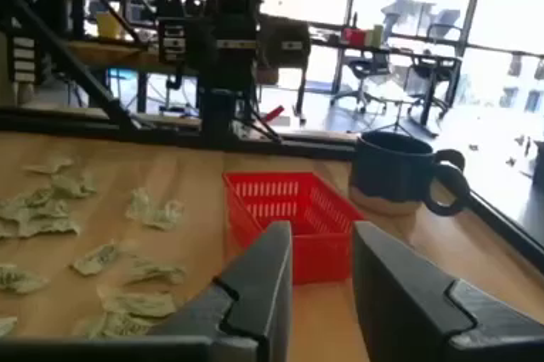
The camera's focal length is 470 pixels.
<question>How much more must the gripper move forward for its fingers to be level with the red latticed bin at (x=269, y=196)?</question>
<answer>Looks like 15.2 in.</answer>
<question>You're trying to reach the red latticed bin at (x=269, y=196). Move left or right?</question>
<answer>Left, as far as I can tell.</answer>
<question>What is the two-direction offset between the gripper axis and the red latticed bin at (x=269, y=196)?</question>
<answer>The gripper should go 1.2 in to the left and 6.3 in down.</answer>
